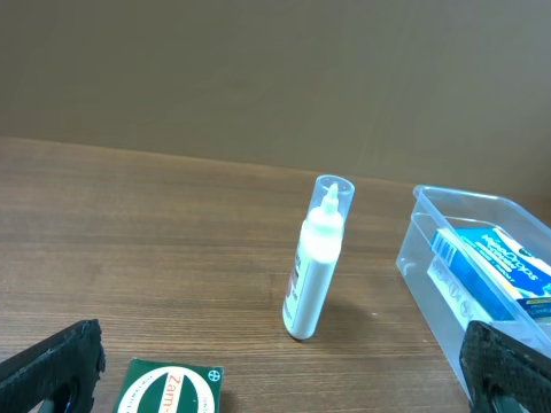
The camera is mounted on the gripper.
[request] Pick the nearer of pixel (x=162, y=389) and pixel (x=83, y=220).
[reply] pixel (x=162, y=389)
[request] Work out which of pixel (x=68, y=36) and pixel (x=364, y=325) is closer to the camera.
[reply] pixel (x=364, y=325)
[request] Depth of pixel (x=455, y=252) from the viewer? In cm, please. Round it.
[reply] roughly 31 centimetres
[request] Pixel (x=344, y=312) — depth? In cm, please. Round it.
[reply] roughly 35 centimetres
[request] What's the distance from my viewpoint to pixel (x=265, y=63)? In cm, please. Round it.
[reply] roughly 53 centimetres
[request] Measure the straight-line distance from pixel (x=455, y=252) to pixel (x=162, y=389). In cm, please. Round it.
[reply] roughly 25 centimetres
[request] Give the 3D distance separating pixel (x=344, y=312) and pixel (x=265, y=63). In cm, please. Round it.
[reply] roughly 36 centimetres
